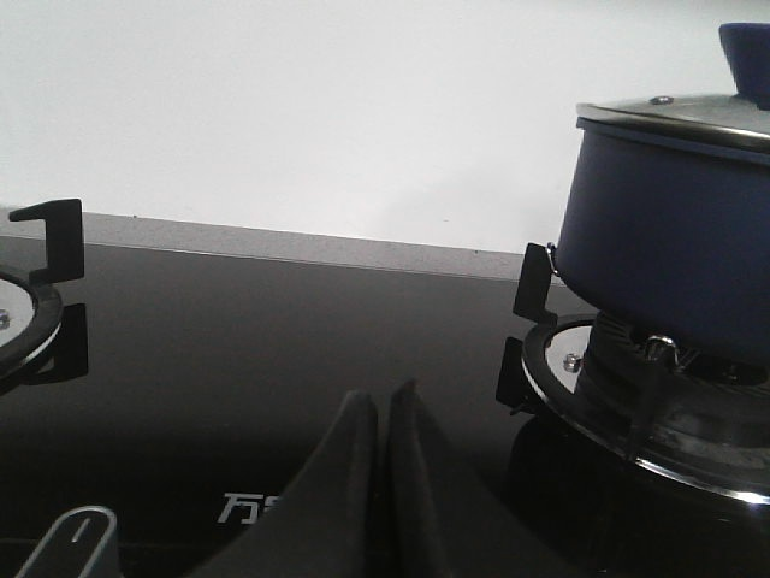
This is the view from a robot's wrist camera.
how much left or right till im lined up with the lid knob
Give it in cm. 16.3 to the right
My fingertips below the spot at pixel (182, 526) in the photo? no
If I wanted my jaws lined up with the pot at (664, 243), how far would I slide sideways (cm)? 12.2 to the right
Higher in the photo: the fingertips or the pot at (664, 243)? the pot at (664, 243)
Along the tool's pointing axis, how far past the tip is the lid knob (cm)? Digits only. 18.5
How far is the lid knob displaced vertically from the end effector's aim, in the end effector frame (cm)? 7.2 up
